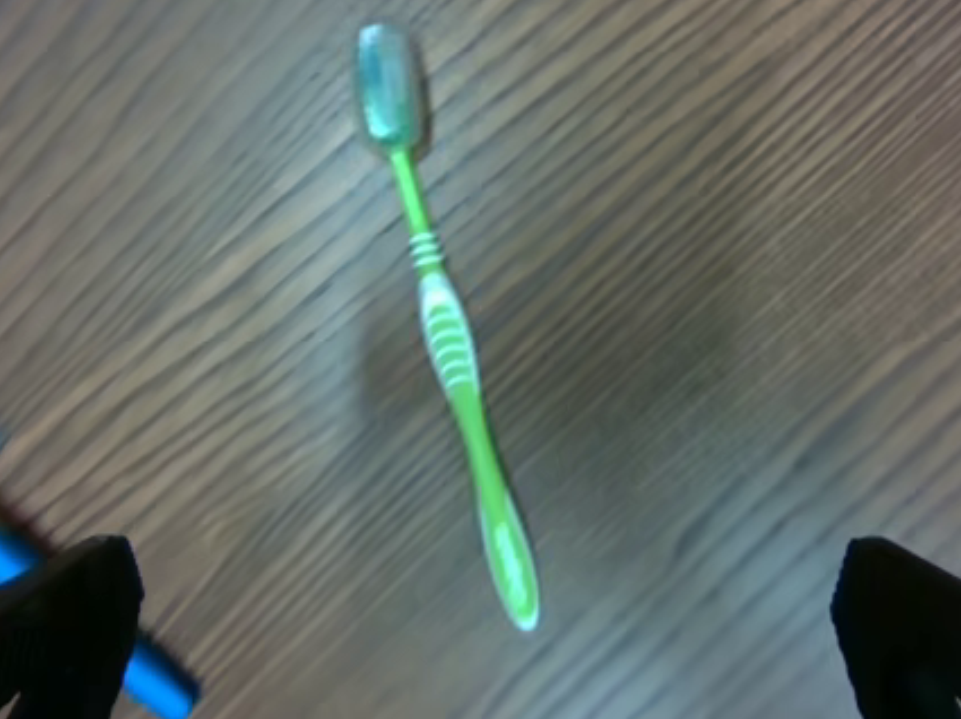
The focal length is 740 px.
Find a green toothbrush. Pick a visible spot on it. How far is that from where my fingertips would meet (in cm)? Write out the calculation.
Where the fingertips would meet: at (473, 580), depth ~ 9.5 cm
Green toothbrush: at (387, 84), depth ~ 21.1 cm
Forward = object depth - fingertip depth = 21.1 - 9.5 = 11.6 cm
Right of the fingertips ~ -2.5 cm
Down from the fingertips ~ -10.0 cm
Distance = sqrt(forward**2 + right**2 + down**2) = sqrt(11.6**2 + (-2.5)**2 + (-10.0)**2) = 15.5 cm
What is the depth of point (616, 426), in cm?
23.1
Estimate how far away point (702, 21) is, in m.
0.218
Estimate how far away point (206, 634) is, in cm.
24.1
